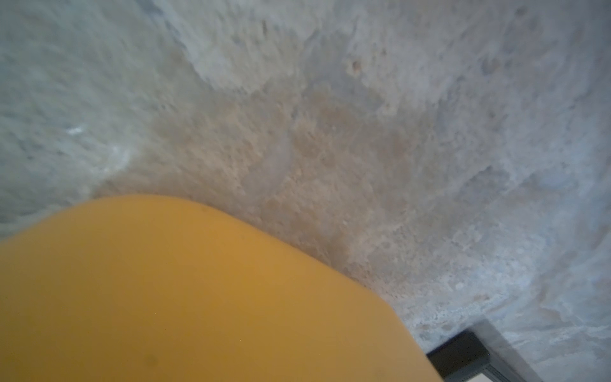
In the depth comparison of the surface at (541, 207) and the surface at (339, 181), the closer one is the surface at (339, 181).
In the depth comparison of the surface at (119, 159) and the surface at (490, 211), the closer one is the surface at (119, 159).
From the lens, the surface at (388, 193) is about 7.7 centimetres away.
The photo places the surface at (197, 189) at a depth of 6.5 centimetres.
